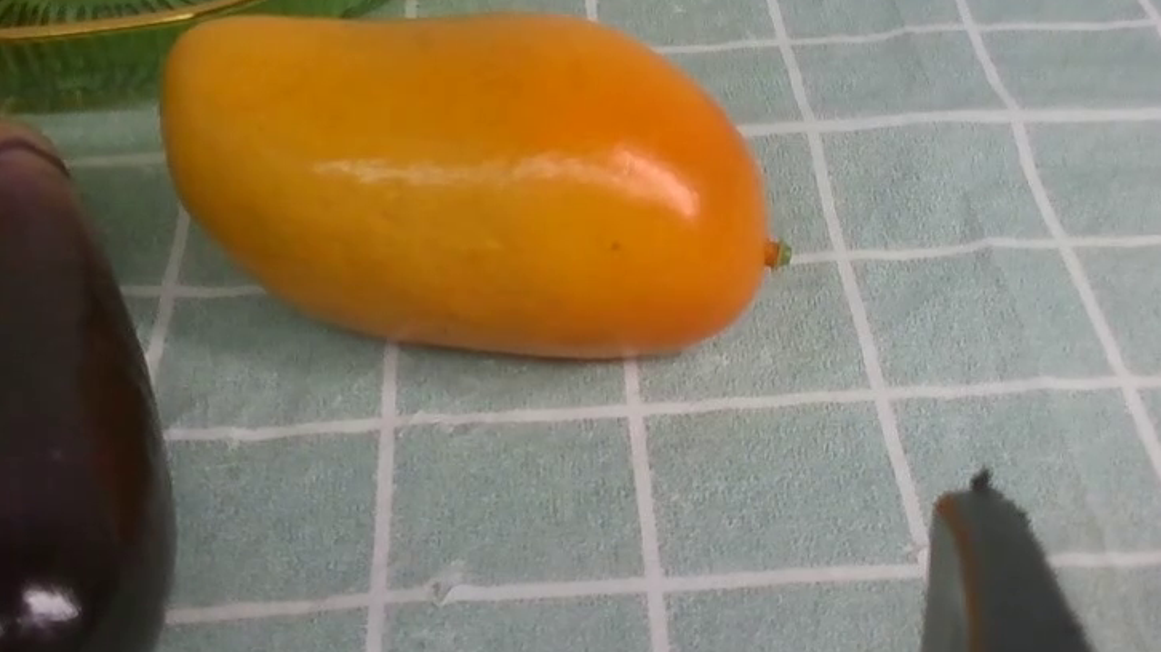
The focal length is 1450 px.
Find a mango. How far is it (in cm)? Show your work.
Pixel: (469, 184)
Edge pixels: (176, 186), (763, 186)
Span in the image = 763 − 176 = 587 px
True span ≈ 11.0 cm
Depth = focal length × true span / span in the image = 1450 × 11.0 / 587 = 27.2 cm
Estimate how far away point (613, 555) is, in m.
0.256
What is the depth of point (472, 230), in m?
0.255
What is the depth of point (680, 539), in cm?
25.8
